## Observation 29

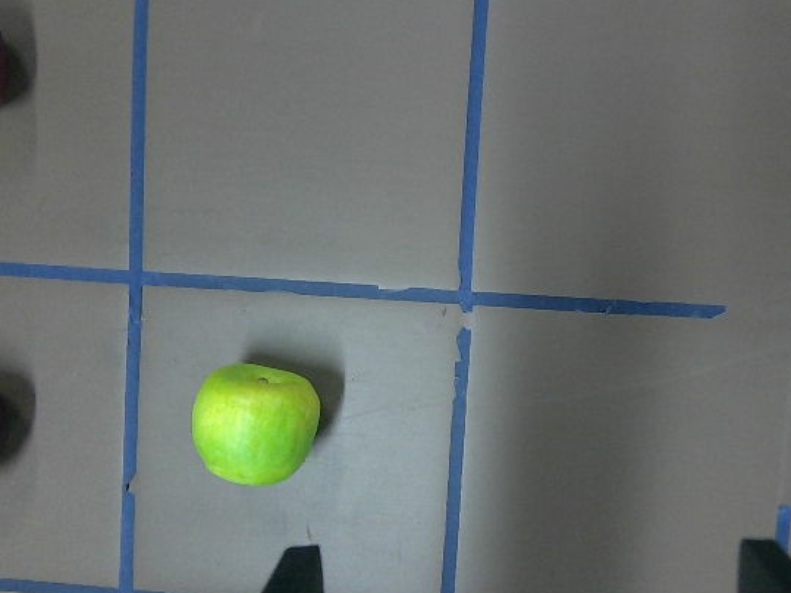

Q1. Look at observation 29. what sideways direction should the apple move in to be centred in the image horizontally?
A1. right

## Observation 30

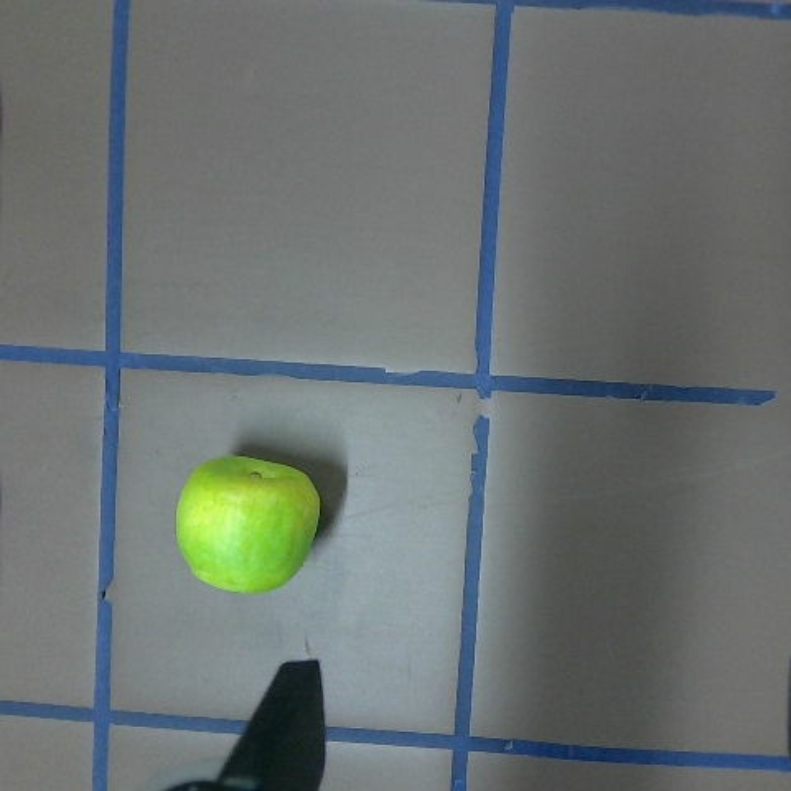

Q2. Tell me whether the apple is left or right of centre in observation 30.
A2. left

